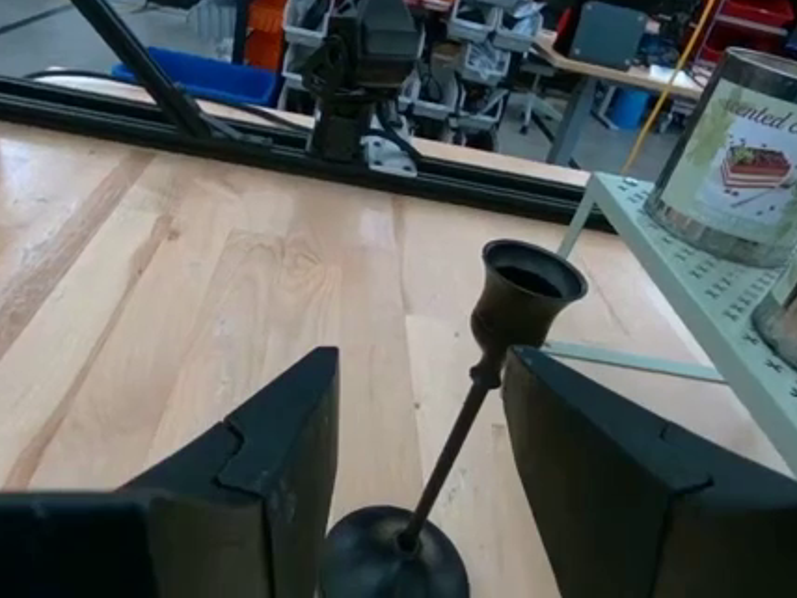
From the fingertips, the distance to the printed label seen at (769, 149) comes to 244 mm.
